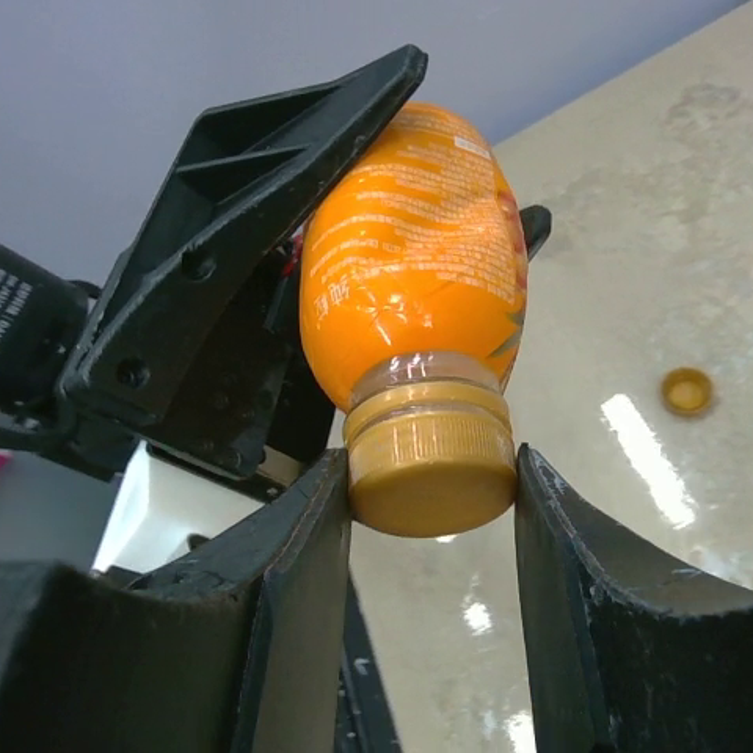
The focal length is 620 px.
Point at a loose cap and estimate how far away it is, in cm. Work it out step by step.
Position in the image: (689, 389)
Endpoints: (661, 392), (712, 392)
Span in the image = 712 - 661 = 51 px
True span ~ 4.0 cm
Distance = focal length * true span / span in the image = 620 * 4.0 / 51 = 48.6 cm
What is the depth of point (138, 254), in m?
0.173
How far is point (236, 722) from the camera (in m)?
0.061
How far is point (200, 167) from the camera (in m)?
0.182
